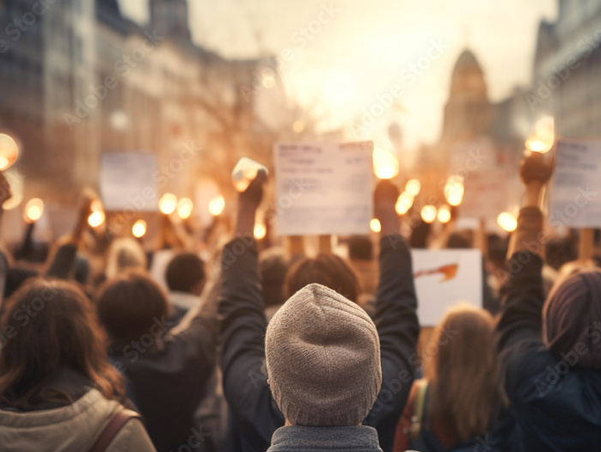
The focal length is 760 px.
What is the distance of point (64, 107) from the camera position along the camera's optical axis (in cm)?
5326

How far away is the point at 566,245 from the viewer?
626 cm

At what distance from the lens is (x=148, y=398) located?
3.52m

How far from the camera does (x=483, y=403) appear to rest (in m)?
3.59

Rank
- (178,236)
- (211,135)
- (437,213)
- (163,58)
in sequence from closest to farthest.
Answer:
(178,236) → (437,213) → (211,135) → (163,58)

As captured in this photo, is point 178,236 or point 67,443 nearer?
point 67,443

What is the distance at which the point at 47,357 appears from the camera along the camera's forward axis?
2.55 m

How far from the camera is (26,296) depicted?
273cm

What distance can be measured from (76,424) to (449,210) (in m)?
5.66

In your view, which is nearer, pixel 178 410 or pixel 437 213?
pixel 178 410

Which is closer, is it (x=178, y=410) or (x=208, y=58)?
(x=178, y=410)

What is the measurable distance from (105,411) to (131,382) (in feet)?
3.04

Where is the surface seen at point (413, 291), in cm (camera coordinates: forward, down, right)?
(291, 25, 44)

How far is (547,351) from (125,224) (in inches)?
200

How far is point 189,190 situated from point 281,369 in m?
55.7

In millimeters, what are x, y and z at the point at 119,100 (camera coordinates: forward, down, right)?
(61940, -9884, -14279)

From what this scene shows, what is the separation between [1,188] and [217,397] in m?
1.40

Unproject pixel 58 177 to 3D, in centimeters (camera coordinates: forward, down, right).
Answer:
(4668, -288, -1442)

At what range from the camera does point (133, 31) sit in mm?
67879

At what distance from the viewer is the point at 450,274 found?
4.97 meters

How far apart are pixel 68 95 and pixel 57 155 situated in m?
8.44

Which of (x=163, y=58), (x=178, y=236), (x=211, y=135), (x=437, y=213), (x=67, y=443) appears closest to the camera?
(x=67, y=443)

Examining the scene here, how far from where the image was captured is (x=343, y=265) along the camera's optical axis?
10.0ft
